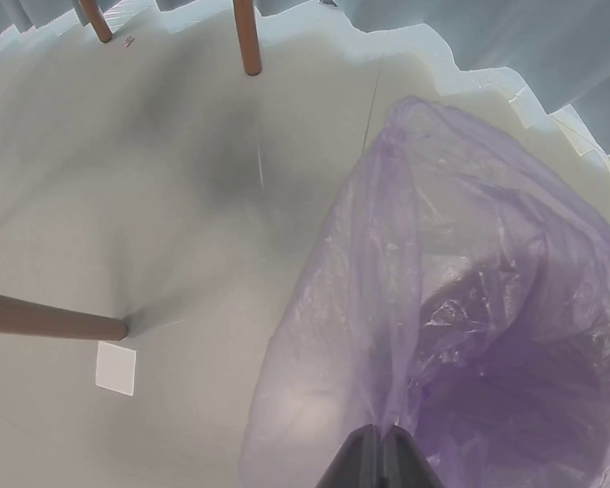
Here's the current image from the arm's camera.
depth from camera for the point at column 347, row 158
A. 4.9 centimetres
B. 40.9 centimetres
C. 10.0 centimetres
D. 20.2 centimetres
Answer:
B
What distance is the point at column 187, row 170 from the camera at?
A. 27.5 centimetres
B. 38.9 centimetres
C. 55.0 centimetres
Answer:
B
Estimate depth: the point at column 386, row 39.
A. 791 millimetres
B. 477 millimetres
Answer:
B
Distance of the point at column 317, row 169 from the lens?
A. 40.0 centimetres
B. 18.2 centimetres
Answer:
A
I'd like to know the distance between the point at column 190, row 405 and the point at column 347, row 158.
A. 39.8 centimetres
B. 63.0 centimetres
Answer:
A
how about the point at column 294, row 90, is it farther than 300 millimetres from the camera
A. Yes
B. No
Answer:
A
